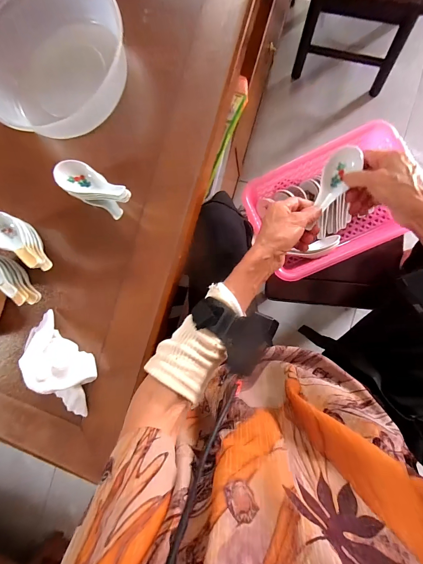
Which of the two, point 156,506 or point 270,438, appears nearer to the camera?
point 156,506

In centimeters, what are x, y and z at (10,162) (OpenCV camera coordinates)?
(-50.9, -30.1, 67.2)

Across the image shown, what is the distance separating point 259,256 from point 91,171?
10.92 inches

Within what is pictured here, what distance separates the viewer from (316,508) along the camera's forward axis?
0.709 feet

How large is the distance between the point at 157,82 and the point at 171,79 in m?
0.03

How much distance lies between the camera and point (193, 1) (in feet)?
1.42

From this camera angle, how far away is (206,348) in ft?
0.96

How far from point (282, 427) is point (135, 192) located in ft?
1.27

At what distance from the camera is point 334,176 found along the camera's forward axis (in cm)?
38.2

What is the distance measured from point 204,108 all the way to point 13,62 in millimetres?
315

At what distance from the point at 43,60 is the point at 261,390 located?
0.62m

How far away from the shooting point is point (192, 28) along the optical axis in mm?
451

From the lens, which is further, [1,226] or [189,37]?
[189,37]

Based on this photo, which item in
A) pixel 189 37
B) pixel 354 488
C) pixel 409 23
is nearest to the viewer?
pixel 354 488

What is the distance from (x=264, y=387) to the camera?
36.1 centimetres

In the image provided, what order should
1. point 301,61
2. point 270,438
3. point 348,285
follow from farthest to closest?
point 301,61 → point 348,285 → point 270,438

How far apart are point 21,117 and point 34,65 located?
3.40 inches

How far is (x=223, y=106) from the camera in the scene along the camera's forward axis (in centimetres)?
41.0

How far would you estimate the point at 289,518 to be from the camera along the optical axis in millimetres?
198

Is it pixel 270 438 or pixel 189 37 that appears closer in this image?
pixel 270 438

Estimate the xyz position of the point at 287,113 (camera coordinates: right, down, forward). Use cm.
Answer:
(25.8, -56.8, 89.9)

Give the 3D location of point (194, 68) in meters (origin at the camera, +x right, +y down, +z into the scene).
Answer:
(-0.030, -0.376, 0.468)

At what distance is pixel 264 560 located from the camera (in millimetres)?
179
